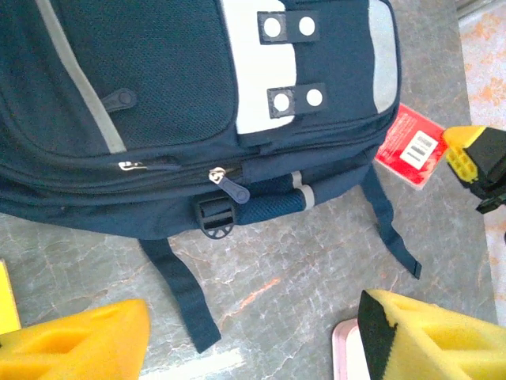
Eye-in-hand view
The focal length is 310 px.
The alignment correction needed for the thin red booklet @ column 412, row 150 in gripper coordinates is 18.5 centimeters right and 4.3 centimeters down.
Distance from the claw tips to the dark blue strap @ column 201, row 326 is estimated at 21.3 centimeters.
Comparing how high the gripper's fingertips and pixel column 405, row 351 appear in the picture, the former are higher.
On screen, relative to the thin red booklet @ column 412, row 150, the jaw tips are lower.
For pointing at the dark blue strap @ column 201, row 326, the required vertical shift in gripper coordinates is down.
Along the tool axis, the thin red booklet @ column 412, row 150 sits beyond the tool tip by 27.8 centimeters.
